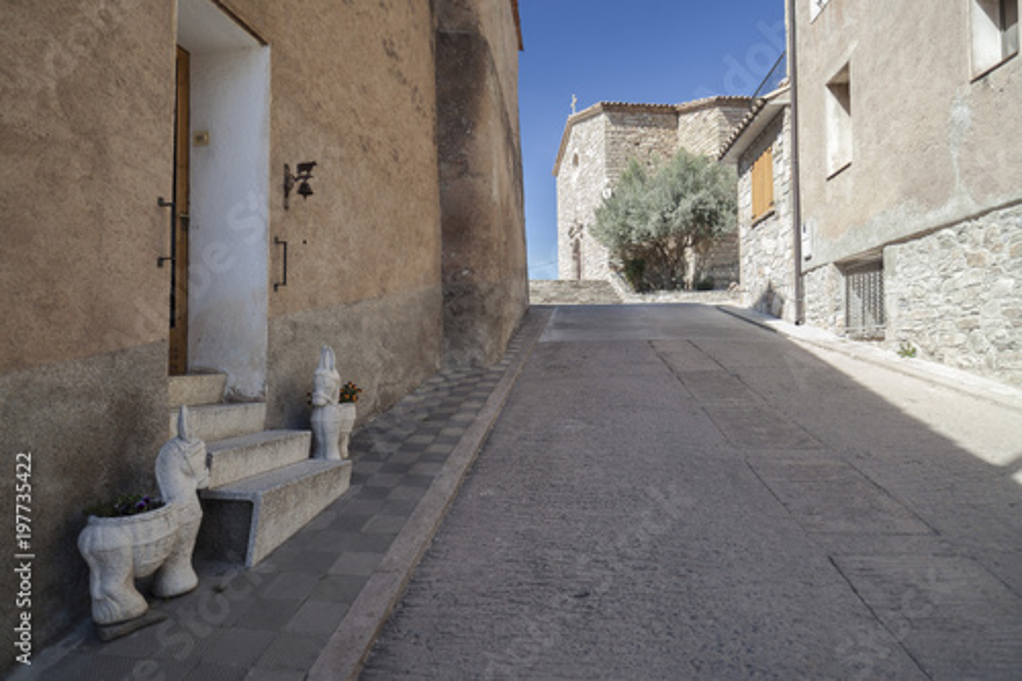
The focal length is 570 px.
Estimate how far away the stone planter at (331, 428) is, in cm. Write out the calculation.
Opposite edges: (333, 403), (333, 460)
Real size ≈ 38.9 cm
Apparent size = 460 - 403 = 57 px
Distance = focal length × real size / apparent size = 570 × 38.9 / 57 = 389.0 cm
